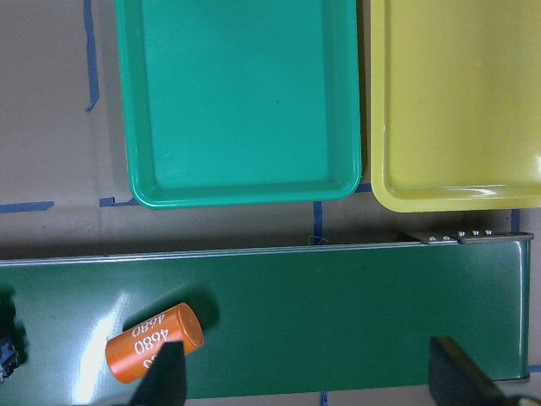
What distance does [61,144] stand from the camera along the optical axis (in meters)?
0.453

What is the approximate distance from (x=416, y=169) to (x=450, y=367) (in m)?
0.366

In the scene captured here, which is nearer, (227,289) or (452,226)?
(227,289)

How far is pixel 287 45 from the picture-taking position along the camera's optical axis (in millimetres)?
444

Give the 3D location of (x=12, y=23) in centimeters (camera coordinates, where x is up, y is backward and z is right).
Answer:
(19.5, -43.6, -28.0)

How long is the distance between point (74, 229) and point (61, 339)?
0.123 meters

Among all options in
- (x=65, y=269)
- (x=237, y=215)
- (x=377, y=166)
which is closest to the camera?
(x=65, y=269)

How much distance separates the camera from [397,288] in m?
0.406

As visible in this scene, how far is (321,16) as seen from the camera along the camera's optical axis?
0.441m

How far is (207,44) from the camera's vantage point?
1.449 ft

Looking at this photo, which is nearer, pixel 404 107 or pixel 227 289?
pixel 227 289

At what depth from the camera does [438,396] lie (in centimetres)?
13.6

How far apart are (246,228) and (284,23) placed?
0.232 m

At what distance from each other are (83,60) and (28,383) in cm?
34.4

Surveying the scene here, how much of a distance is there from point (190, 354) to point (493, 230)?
374mm

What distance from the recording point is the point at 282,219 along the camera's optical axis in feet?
1.532

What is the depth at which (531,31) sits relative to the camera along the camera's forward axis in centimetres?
44.9

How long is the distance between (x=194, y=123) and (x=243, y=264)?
0.553ft

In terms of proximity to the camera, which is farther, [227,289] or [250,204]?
[250,204]

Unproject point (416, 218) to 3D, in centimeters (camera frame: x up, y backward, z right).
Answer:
(-1.8, -47.0, 17.2)

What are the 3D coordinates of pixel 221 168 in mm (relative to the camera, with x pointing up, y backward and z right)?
(39, -457, -55)

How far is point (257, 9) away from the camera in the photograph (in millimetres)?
439

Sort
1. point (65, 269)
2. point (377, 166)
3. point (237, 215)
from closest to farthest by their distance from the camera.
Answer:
point (65, 269)
point (377, 166)
point (237, 215)
